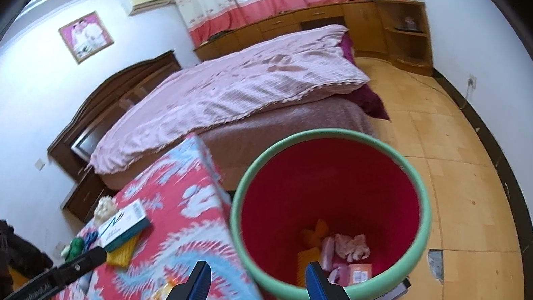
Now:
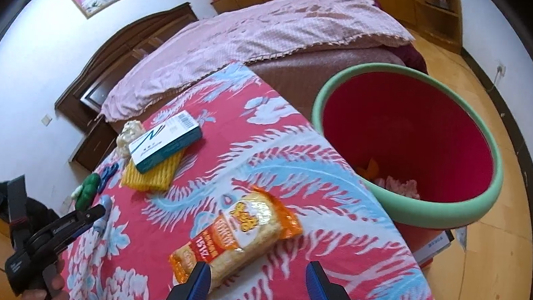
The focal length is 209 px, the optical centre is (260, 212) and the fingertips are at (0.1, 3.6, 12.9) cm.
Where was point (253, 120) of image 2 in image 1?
[185, 211]
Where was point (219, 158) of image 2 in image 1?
[159, 246]
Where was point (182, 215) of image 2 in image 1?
[135, 289]
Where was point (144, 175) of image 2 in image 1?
[111, 253]
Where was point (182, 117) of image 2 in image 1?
[135, 206]
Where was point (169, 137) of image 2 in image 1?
[126, 226]
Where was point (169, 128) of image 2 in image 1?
[126, 217]
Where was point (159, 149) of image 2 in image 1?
[119, 235]
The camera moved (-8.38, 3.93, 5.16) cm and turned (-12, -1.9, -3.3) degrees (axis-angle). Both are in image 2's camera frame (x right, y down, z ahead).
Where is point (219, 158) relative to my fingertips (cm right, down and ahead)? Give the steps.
Match in image 1: (159, 246)
Lens distortion: too large to triangulate
Estimated depth ≈ 20.9 cm
Right of the camera ≈ -4.2 cm
Down from the camera ≈ -5.6 cm
From the fingertips = (right, down, depth) - fingertips = (-4.2, -5.6, 20.9) - (0.1, 3.6, 12.9) = (-4.3, -9.2, 8.0) cm
Is that point where the fingertips would close? no
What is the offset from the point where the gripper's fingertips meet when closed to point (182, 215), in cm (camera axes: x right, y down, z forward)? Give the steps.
Match in image 1: (135, 289)
Lens distortion: too large to triangulate
Estimated depth ≈ 19.3 cm
Right of the camera ≈ -7.5 cm
Down from the camera ≈ 0.3 cm
From the fingertips = (right, down, depth) - fingertips = (-7.5, 0.3, 19.3) - (0.1, 3.6, 12.9) = (-7.6, -3.3, 6.4) cm
Is that point where the fingertips would close? no
